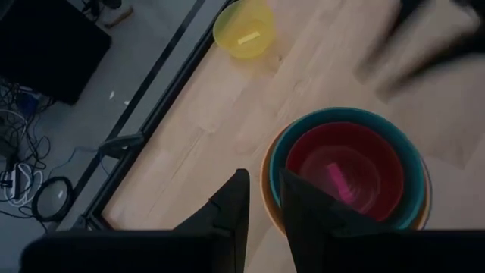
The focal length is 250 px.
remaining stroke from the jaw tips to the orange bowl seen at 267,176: 15 cm.
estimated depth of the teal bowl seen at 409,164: 25 cm.
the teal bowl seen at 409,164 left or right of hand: Right.
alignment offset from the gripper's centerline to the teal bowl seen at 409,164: Right by 16 cm, down by 6 cm.
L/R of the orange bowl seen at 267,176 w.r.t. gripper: Right.
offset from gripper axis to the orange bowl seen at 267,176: Right by 2 cm, down by 8 cm.
